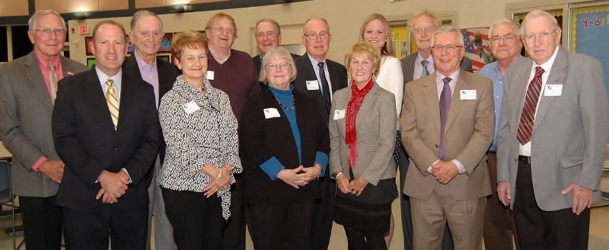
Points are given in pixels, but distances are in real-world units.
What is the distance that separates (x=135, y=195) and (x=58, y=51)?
1222mm

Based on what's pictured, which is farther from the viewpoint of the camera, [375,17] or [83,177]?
[375,17]

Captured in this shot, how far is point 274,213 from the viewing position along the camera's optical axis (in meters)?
3.31

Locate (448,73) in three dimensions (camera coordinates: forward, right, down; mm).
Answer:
(3324, 950, -338)

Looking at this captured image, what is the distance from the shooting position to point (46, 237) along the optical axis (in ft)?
10.9

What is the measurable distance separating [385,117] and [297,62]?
3.22 ft

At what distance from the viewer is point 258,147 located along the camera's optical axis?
3.31 metres

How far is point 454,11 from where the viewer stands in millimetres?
8469

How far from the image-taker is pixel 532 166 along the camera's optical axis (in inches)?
118

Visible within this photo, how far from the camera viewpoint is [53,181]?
3334mm

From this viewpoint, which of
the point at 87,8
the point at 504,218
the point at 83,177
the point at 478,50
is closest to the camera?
the point at 83,177

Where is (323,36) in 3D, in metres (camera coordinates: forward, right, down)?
(4.02, 0.15, -0.71)

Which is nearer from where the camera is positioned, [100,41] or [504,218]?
[100,41]

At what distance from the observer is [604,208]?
598cm

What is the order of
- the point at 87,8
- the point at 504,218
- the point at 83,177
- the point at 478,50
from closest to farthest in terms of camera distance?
the point at 83,177 → the point at 504,218 → the point at 478,50 → the point at 87,8

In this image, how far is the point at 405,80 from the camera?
4.01m

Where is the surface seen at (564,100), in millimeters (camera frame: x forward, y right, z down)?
(2902, 1495, -142)

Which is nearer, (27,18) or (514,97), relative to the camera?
(514,97)

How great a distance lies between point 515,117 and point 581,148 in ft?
1.31

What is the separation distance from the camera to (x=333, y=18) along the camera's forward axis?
1043 cm

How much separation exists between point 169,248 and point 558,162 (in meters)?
2.81

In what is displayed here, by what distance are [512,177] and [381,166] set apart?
81 centimetres

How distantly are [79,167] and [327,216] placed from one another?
1.89m
